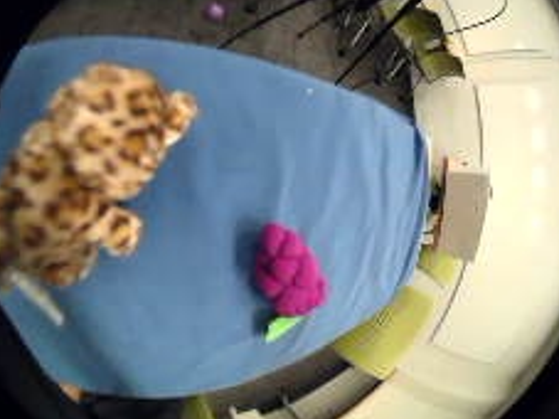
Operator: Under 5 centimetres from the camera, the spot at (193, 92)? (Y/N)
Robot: N
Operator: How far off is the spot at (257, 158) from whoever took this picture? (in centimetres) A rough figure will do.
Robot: 15 centimetres
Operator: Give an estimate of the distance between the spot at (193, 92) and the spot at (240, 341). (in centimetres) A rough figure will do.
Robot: 25 centimetres
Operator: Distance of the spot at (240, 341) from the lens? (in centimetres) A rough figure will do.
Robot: 18 centimetres
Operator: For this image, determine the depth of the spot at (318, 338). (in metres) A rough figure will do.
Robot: 0.28 metres
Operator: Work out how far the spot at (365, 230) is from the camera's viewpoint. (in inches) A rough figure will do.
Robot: 11 inches
